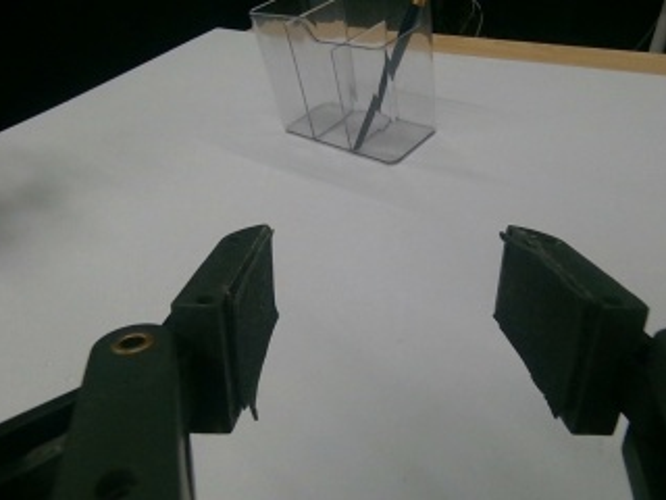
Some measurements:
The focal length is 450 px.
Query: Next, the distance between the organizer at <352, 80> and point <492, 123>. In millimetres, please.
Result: 121 mm
